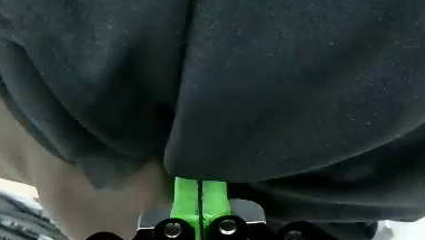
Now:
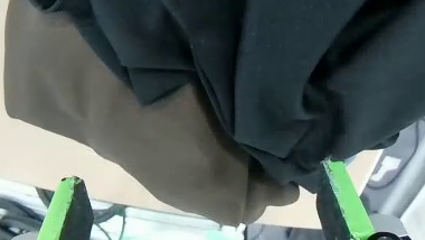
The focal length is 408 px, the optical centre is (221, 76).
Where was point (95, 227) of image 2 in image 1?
hidden
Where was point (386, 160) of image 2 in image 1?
hidden
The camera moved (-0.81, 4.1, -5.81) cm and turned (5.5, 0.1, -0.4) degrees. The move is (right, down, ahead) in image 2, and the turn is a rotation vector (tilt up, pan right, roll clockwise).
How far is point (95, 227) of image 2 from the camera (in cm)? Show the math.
Same point in image 1: hidden, so can't triangulate
Estimated depth ≈ 74.5 cm
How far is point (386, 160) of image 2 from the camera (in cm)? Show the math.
Same point in image 1: hidden, so can't triangulate
Estimated depth ≈ 165.4 cm
